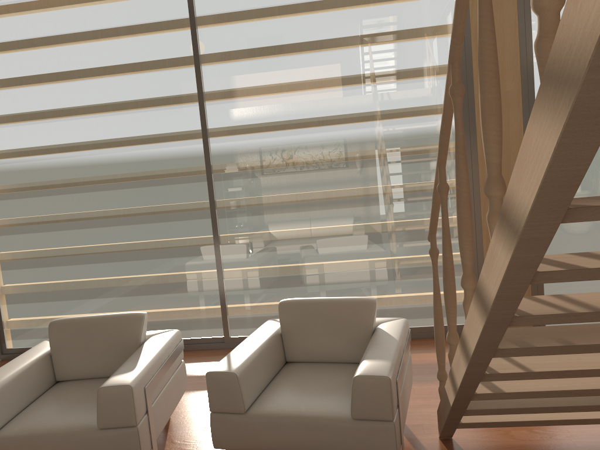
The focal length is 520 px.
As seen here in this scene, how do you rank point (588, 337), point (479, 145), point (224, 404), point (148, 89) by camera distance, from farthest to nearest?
point (148, 89) → point (479, 145) → point (224, 404) → point (588, 337)

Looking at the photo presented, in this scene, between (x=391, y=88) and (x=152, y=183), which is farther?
(x=152, y=183)

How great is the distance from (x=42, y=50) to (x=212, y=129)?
1661 mm

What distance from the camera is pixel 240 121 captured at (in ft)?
14.3

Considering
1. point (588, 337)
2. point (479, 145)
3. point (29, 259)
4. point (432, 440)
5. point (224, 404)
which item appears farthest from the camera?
point (29, 259)

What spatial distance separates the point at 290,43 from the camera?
4.24m

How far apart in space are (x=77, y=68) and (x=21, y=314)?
7.54ft

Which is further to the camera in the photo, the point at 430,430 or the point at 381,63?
the point at 381,63

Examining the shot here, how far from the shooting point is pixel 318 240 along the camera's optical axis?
4.39 metres

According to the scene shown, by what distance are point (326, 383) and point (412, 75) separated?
2.63 meters

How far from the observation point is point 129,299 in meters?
4.66

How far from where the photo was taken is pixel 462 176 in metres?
1.73

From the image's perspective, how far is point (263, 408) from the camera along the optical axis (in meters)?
2.46

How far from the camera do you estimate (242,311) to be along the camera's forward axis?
453 cm

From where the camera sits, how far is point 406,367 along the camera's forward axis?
111 inches

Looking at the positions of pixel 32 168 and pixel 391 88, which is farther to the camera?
pixel 32 168

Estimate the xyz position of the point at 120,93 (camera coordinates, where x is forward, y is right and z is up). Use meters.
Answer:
(4.47, -1.54, 1.13)

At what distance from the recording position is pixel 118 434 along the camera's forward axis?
2417 millimetres

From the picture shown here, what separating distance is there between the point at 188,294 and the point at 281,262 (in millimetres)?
886

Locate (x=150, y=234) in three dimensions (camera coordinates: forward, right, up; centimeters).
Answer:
(457, -131, -9)

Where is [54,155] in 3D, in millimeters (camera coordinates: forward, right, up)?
(4594, -2168, 614)

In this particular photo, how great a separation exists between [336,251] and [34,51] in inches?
123

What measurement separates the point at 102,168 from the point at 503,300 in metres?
4.01
